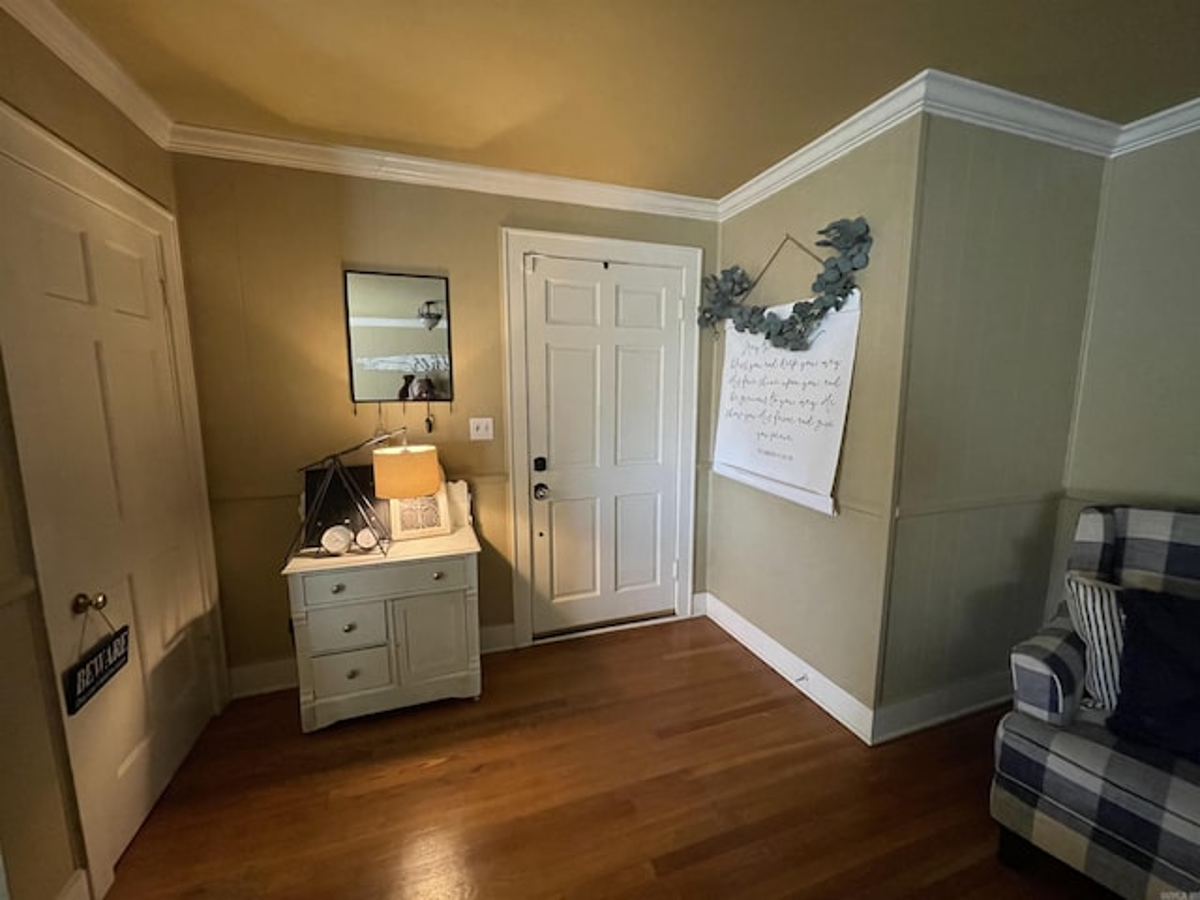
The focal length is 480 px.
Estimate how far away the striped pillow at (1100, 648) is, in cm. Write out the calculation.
Edge pixels: (1086, 575), (1109, 715)
True size ≈ 40.9 cm
Apparent size = sqrt((1109 - 1086)^2 + (715 - 575)^2) = 142 px
Depth = focal length * true size / apparent size = 480 * 40.9 / 142 = 138.3 cm
